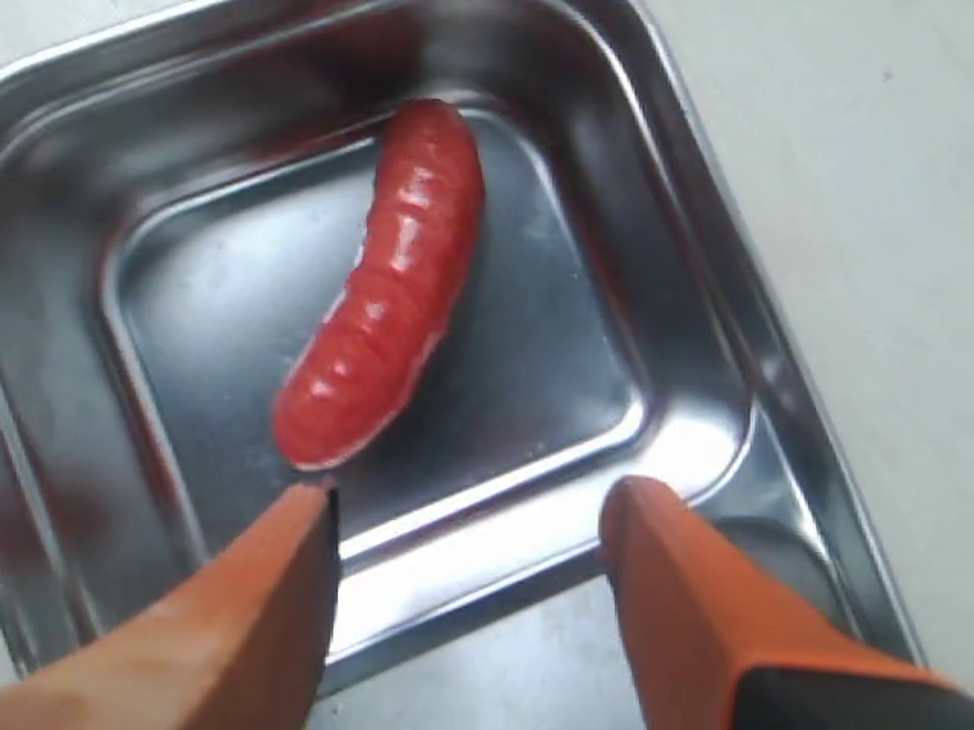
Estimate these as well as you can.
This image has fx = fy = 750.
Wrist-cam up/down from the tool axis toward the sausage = up
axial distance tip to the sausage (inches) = 2.3
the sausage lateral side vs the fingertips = left
